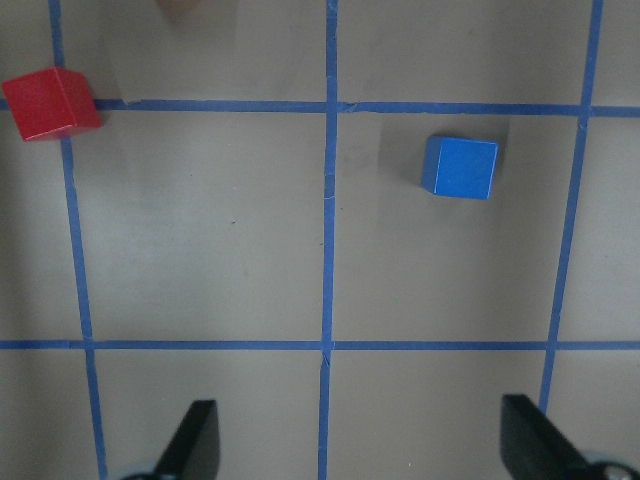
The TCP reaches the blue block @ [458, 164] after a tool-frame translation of one hundred four millimetres to the right, ninety-five millimetres up and two hundred forty-nine millimetres forward.
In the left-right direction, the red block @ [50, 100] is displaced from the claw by two hundred thirty-four millimetres to the left.
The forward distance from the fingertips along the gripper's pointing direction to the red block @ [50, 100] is two hundred thirty-four millimetres.
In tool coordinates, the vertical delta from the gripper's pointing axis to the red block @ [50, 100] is one hundred forty-six millimetres up.
